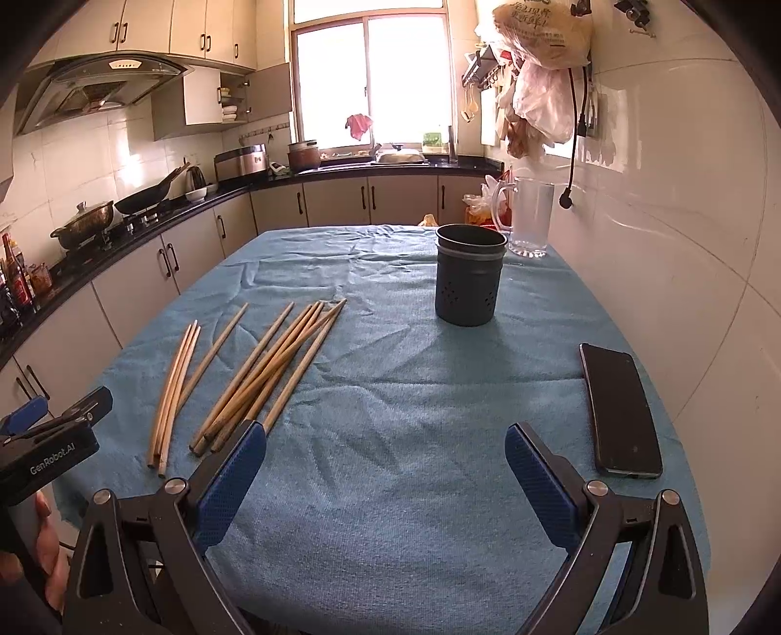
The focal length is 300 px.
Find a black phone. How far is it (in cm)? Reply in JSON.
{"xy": [623, 411], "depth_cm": 20.7}
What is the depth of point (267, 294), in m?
0.42
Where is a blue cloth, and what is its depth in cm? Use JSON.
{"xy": [391, 440], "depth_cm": 22.0}
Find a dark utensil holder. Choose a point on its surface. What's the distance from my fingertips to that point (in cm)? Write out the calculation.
Where the fingertips would meet: pixel (387, 421), depth ≈ 12.9 cm
Dark utensil holder: pixel (469, 279), depth ≈ 30.4 cm
Ahead = object depth − fingertip depth = 30.4 − 12.9 = 17.5 cm
Right of the fingertips ≈ 8.8 cm
Down from the fingertips ≈ -9.9 cm
Distance = √(ahead² + right² + down²) = √(17.5² + 8.8² + (-9.9)²) = 21.9 cm
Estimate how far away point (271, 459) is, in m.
0.21
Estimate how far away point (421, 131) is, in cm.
170.1
